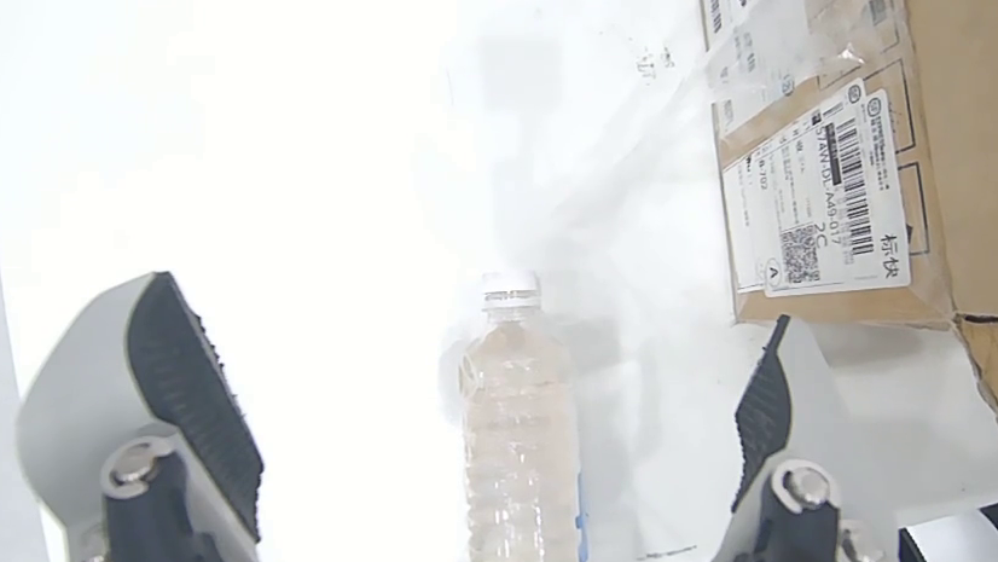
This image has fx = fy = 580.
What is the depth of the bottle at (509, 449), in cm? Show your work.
Actual size ≈ 5.7 cm
Edges: (466, 451), (578, 447)
Size in the image = √((578 - 466)² + (451 - 447)²) = 112 px
Depth = focal length × actual size / size in the image = 580 × 5.7 / 112 = 29.5 cm
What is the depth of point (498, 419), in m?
0.286
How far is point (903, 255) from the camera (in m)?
0.203
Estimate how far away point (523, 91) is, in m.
0.351
